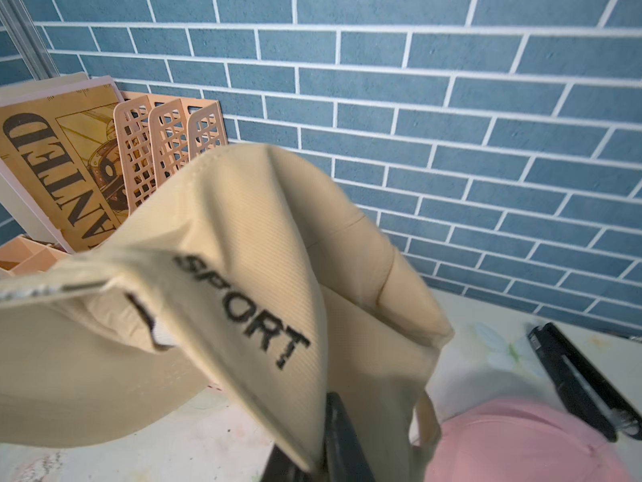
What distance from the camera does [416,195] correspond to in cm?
47.9

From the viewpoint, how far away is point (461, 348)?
1.545ft

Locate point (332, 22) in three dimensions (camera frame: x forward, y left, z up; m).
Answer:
(0.377, -0.015, 0.276)

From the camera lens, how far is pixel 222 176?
106 millimetres

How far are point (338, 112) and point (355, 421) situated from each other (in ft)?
1.394

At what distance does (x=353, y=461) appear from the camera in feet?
0.214

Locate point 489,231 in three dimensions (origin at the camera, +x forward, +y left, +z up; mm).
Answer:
(469, -282, 14)

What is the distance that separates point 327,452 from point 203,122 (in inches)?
21.06

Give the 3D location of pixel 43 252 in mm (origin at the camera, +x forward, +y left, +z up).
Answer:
(468, 507, -19)

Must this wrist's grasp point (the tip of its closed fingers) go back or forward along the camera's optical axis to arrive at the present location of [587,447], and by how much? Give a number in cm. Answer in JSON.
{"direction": "forward", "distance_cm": 17.8}

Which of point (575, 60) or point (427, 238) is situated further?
point (427, 238)

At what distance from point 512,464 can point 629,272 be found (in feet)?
1.166

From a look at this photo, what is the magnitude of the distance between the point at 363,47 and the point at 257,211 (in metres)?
0.378

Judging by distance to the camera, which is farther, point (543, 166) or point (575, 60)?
point (543, 166)

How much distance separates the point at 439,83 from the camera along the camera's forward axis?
1.248 feet

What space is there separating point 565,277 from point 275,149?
0.554 metres

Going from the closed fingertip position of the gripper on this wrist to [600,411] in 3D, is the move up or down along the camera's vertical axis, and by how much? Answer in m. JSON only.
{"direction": "down", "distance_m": 0.155}

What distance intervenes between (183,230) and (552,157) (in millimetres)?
476

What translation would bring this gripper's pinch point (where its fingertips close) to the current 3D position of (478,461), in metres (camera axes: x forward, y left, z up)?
(0.181, -0.163, -0.155)

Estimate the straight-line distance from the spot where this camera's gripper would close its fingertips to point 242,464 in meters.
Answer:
0.328

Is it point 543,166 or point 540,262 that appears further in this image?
point 540,262

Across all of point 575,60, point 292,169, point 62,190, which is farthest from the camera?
point 62,190

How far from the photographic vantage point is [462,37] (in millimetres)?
348

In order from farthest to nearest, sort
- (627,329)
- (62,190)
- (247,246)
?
1. (627,329)
2. (62,190)
3. (247,246)

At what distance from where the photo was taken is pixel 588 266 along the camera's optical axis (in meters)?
0.444

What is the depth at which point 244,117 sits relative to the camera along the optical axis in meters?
0.497

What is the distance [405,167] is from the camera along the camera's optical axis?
1.506 ft
